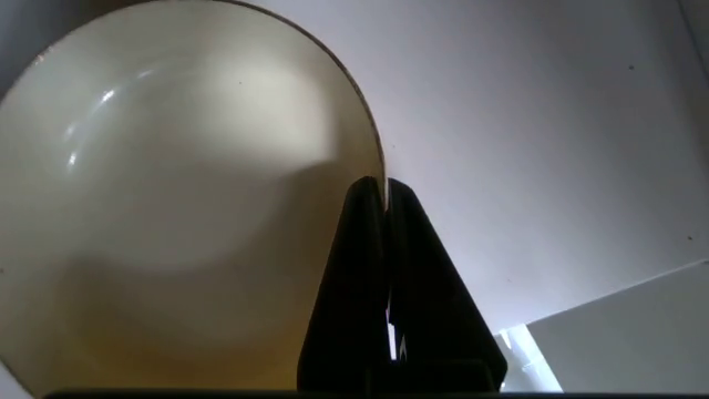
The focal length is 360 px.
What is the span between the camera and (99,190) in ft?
0.51

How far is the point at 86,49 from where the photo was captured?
13.7cm

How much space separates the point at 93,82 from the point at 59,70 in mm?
11

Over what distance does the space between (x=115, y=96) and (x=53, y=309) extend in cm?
8.8

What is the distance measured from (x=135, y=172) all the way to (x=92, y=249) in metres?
0.04

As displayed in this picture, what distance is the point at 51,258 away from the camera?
14.3 centimetres

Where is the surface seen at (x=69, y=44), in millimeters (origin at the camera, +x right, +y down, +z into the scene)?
(-106, -57, 134)

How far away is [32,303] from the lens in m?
0.13

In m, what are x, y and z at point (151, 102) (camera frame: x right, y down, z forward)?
(-0.086, -0.041, 0.154)

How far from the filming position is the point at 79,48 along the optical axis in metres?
0.14

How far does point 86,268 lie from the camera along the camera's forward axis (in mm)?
149

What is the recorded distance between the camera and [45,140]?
0.473ft

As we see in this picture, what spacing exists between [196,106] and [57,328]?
100 millimetres

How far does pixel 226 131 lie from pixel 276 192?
1.33 inches

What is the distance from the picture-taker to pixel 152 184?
155 mm

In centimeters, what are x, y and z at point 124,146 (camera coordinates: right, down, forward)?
(-9.9, -2.2, 15.6)

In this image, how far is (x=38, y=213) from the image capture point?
5.65 inches
